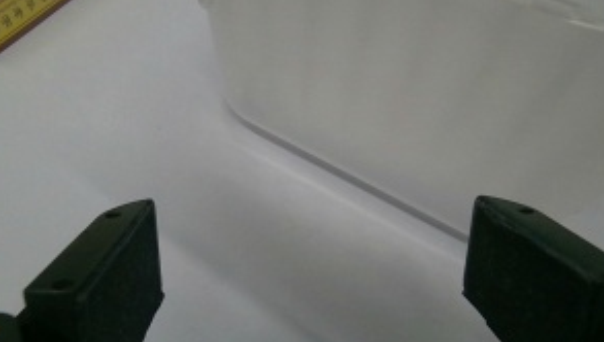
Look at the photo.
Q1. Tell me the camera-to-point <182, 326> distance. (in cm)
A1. ~13.4 centimetres

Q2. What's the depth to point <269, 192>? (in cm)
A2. ~16.5 centimetres

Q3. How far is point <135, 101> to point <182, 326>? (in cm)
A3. ~9.7 centimetres

